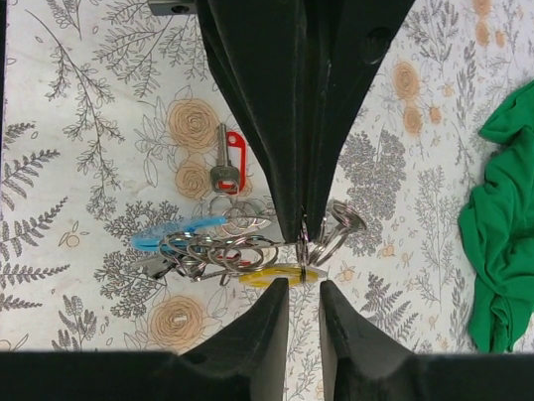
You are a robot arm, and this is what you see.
> What is the distance between the camera and the yellow tag located at (260, 279)? A rough figure will do.
17 cm
> Where does the yellow tag located at (260, 279) sit, left or right, with respect to the gripper?
Left
